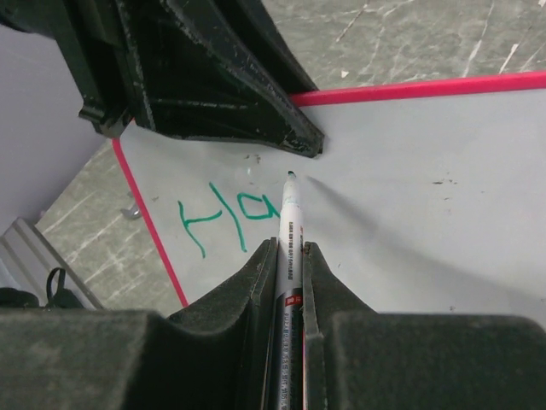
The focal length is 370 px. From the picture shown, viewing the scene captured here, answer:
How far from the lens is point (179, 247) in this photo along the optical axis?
269 millimetres

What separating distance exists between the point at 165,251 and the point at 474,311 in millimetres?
210

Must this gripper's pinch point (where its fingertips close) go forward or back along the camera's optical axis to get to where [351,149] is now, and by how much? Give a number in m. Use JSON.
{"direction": "forward", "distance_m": 0.028}

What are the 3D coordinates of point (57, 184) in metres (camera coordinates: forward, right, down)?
(0.662, -0.366, -0.034)

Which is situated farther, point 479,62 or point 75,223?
point 75,223

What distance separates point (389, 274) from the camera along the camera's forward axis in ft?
0.68

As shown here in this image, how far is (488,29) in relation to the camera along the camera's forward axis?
0.43 metres

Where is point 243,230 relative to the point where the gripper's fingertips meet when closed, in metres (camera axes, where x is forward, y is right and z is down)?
(0.086, -0.026, -0.002)

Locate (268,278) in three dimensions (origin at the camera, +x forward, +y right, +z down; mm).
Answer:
(110, -1, 22)

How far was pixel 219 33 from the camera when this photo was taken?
0.14 meters

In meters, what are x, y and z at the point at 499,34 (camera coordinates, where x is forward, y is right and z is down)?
(0.423, 0.275, -0.207)

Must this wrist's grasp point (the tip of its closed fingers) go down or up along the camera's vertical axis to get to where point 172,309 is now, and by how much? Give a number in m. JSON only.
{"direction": "down", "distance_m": 0.106}

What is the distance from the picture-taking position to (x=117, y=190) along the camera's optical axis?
0.58 meters

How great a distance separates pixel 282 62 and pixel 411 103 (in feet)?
0.20

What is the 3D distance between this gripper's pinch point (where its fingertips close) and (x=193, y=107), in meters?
0.08

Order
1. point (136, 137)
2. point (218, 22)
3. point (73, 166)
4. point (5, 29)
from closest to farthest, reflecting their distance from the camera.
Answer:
1. point (218, 22)
2. point (136, 137)
3. point (5, 29)
4. point (73, 166)

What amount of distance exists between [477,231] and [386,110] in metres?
0.07

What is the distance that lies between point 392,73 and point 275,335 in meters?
0.44

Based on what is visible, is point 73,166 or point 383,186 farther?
point 73,166

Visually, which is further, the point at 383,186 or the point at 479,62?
the point at 479,62

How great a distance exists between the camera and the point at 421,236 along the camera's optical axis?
184 mm

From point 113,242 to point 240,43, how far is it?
18.07 inches

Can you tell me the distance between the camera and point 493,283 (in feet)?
0.60

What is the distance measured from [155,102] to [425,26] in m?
0.44

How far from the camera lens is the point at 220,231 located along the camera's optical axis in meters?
0.24

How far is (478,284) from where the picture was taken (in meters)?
0.19

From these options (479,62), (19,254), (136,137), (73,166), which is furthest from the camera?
(73,166)
